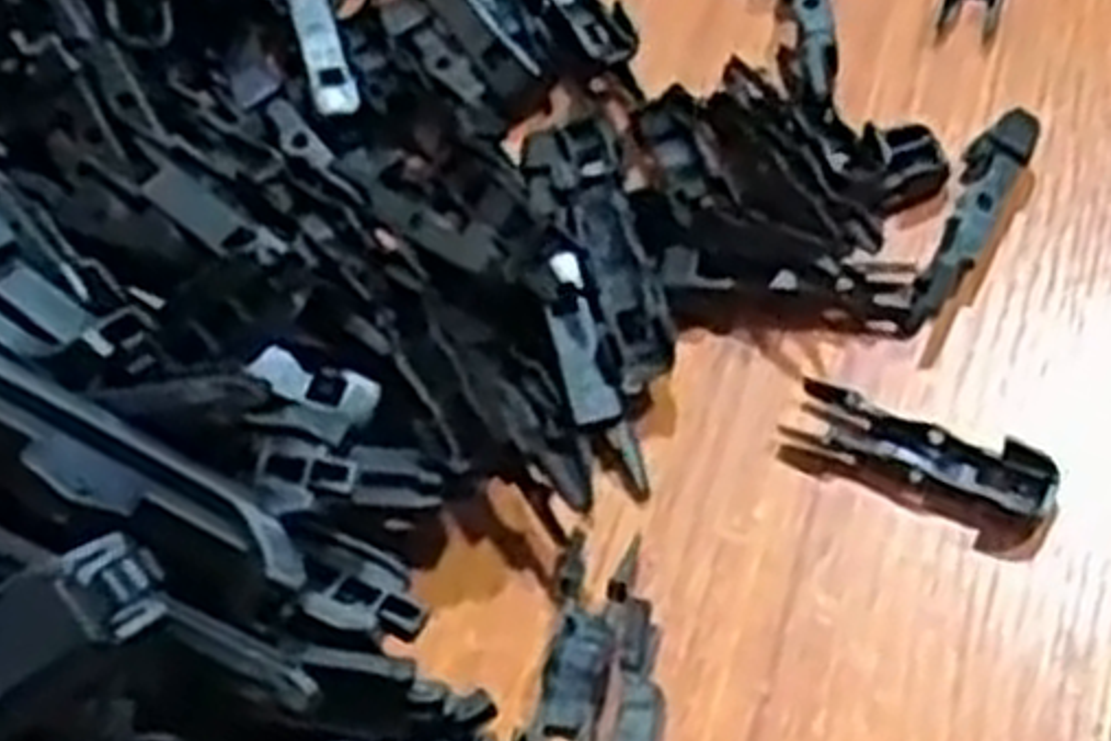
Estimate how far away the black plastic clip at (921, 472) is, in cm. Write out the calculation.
Endpoints: (802, 401), (1056, 511)
Actual size ≈ 5.5 cm
Size in the image = sqrt((1056 - 802)^2 + (511 - 401)^2) = 277 px
Focal length ≈ 1660 px
Distance from the camera = focal length * actual size / size in the image = 1660 * 5.5 / 277 = 33.0 cm
